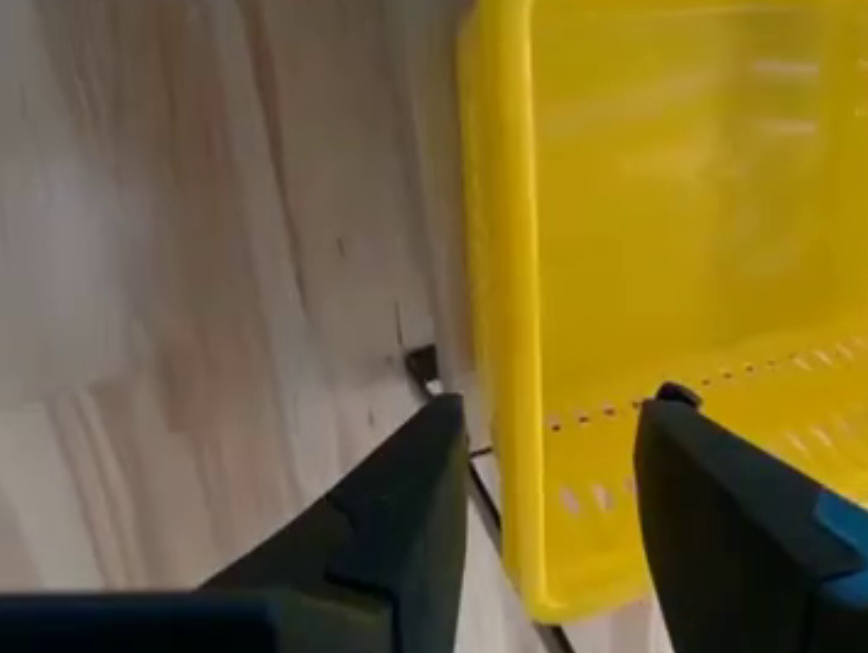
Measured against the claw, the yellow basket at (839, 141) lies right.
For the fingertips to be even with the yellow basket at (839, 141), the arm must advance 13.6 centimeters.
